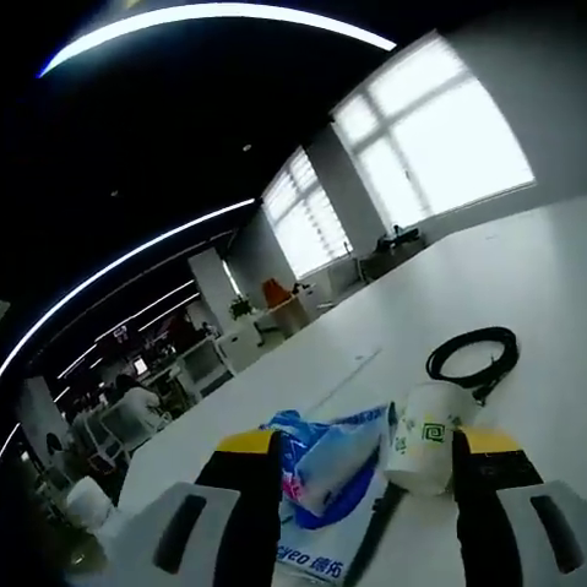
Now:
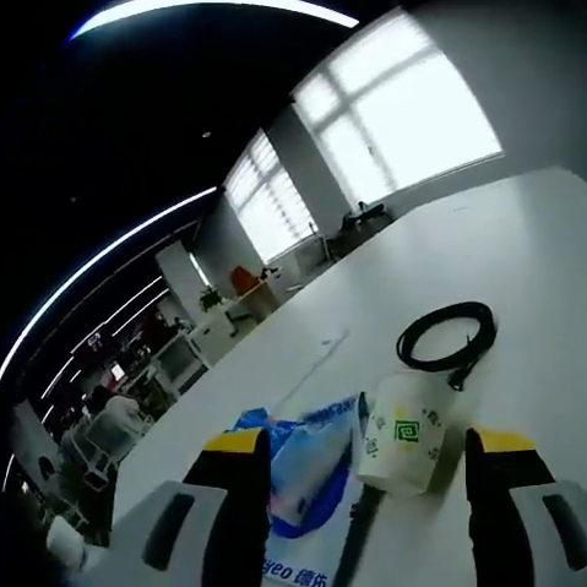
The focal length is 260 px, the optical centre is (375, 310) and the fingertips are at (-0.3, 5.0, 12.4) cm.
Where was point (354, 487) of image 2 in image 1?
[379, 483]
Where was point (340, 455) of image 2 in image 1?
[367, 456]
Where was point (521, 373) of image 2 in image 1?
[538, 392]
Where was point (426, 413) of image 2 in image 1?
[451, 418]
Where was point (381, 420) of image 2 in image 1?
[411, 423]
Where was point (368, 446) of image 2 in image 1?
[397, 444]
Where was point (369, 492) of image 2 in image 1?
[392, 489]
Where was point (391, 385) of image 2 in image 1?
[421, 394]
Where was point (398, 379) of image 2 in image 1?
[428, 389]
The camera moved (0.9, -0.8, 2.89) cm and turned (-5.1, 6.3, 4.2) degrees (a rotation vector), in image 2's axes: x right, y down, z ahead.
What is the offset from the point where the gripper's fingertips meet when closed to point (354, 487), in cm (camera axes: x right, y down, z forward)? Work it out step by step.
In image 1: (379, 483)
Lens distortion: large, but it mostly cancels out here
With the camera's turn undone = (379, 483) rotated by (5.1, -6.3, -4.2) degrees = (362, 452)
Parallax in y = 452 - 487 = -35 px
Pixels from centre = 452 - 310 = 142 px
Depth = (focal length * move down - pixels from centre * move ahead) / parallax = (260 * (-0.8) - 142 * 2.89) / (-35) = (-208 - 410.38) / (-35) = -618.38 / (-35) = 17.7 cm
Right of the camera ~ -1.7 cm
Down from the camera ~ 14.6 cm
From the fingertips = (right, down, depth) - fingertips = (-1.7, 14.6, 17.7) - (-0.3, 5.0, 12.4) = (-1.4, 9.6, 5.3) cm
Between the fingers? no
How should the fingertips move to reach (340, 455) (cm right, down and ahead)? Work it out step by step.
In image 1: (367, 456)
Lens distortion: large, but it mostly cancels out here
With the camera's turn undone = (367, 456) rotated by (5.1, -6.3, -4.2) degrees = (349, 429)
Parallax in y = 429 - 455 = -26 px
Pixels from centre = 429 - 310 = 119 px
Depth = (focal length * move down - pixels from centre * move ahead) / parallax = (260 * (-0.8) - 119 * 2.89) / (-26) = (-208 - 343.91) / (-26) = -551.91 / (-26) = 21.2 cm
Right of the camera ~ -3.2 cm
Down from the camera ~ 13.4 cm
From the fingertips = (right, down, depth) - fingertips = (-3.2, 13.4, 21.2) - (-0.3, 5.0, 12.4) = (-2.9, 8.4, 8.8) cm
Between the fingers? no
